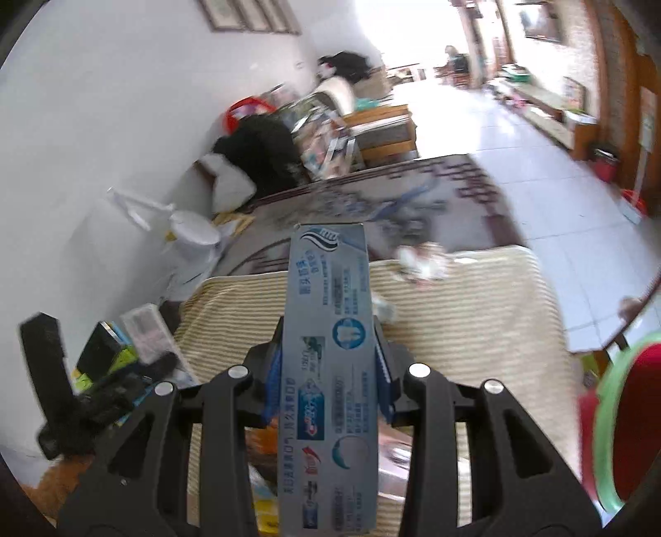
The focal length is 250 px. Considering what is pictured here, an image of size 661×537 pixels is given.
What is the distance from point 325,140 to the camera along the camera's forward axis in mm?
1471

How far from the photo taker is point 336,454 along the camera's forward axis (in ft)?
0.247

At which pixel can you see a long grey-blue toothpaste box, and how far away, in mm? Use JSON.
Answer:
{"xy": [331, 364], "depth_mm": 93}

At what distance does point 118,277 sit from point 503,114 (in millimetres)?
3760

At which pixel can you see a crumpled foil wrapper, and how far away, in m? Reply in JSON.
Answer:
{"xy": [426, 260], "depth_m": 0.338}

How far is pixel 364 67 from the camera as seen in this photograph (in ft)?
8.440

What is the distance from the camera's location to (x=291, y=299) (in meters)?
0.109

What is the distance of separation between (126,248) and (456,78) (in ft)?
16.599

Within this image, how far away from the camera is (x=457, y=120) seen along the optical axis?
7.999 ft

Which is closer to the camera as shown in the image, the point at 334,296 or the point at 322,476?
the point at 322,476

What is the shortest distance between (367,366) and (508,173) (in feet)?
6.937

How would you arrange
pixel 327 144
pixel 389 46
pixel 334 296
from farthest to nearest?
pixel 389 46, pixel 327 144, pixel 334 296

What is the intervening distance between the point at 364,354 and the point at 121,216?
748mm

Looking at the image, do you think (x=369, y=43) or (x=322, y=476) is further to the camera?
(x=369, y=43)

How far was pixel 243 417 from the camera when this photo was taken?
0.209 feet

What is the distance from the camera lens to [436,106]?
2.948 m

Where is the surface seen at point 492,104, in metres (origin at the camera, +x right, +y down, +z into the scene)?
(2.292, -2.171, 2.515)

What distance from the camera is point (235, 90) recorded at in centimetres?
106.7

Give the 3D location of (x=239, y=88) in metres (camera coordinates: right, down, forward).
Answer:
(-0.488, -0.935, 1.096)
